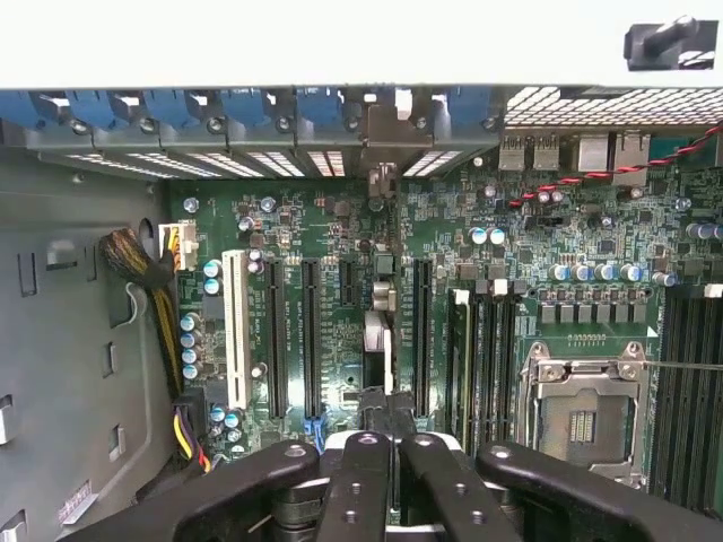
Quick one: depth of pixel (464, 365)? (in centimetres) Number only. 24.8
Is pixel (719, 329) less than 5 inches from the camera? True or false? false
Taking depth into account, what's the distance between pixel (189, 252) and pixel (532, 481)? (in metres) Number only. 0.189
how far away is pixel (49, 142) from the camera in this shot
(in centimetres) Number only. 13.3
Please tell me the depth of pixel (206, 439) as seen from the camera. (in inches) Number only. 9.9
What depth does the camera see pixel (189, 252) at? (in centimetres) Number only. 22.6
